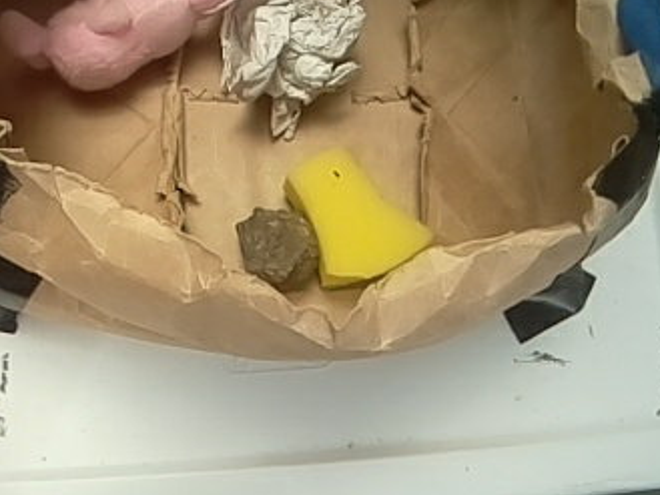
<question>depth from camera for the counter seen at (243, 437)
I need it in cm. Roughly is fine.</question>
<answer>27cm</answer>
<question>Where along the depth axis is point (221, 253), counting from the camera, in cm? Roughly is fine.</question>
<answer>28cm</answer>
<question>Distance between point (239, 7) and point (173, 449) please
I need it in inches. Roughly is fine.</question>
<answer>7in</answer>
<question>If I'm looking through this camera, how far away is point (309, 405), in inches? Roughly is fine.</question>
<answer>11in</answer>
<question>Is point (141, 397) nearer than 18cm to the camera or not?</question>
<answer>no</answer>
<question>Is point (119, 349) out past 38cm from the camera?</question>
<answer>no</answer>
